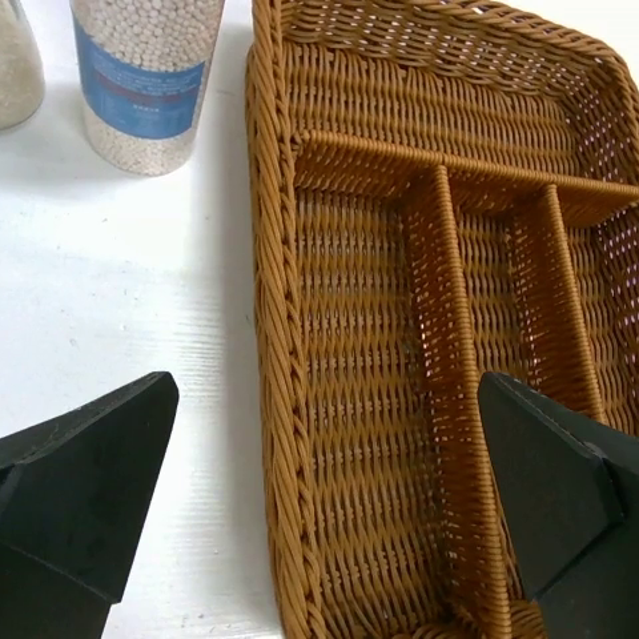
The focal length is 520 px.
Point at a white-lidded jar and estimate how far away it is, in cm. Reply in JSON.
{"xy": [143, 49], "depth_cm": 20.6}
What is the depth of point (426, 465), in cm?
30.2
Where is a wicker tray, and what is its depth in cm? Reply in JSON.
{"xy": [494, 262], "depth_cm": 36.2}
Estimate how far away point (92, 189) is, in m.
0.28
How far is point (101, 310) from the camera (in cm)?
26.7
